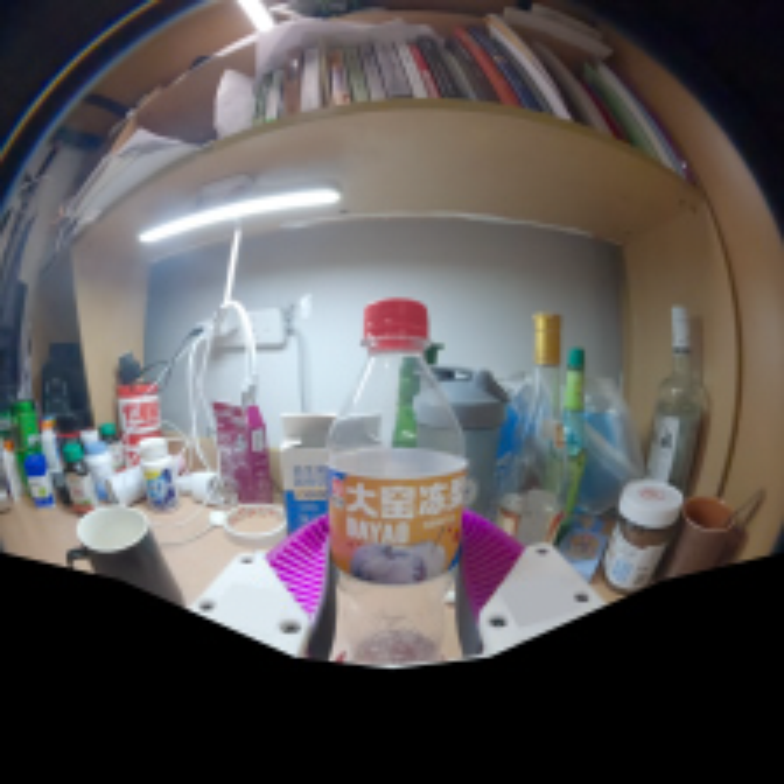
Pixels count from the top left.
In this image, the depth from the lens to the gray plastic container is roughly 27.1 cm.
